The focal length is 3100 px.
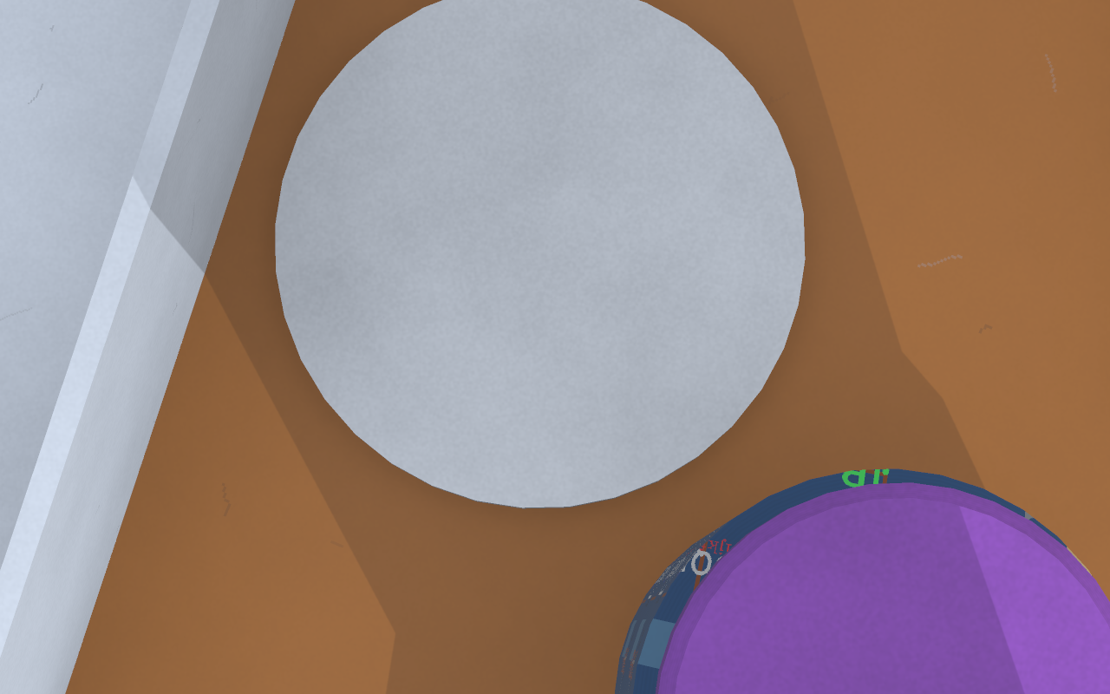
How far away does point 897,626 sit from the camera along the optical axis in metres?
0.387

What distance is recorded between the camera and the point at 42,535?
464mm

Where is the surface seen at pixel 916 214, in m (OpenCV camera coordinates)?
(0.063, -0.023, 0.543)

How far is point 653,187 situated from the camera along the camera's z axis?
1.769 ft

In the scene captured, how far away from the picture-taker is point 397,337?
1.762 ft

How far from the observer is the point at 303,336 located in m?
0.537

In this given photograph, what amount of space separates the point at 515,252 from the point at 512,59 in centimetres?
3.4

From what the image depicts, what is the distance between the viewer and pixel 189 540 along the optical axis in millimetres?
538

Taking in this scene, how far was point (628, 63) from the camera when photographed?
541 mm

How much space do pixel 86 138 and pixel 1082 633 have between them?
226 mm

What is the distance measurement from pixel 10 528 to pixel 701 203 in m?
0.132

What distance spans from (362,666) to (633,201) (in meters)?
0.093

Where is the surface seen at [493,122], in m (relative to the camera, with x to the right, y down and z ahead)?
(-0.011, -0.039, 0.540)

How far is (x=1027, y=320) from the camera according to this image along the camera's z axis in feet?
1.775

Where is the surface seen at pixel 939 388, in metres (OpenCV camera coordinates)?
(0.067, 0.007, 0.540)

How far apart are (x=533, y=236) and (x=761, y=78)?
4.9 cm

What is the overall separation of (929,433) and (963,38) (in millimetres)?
70

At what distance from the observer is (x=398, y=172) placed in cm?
54.0
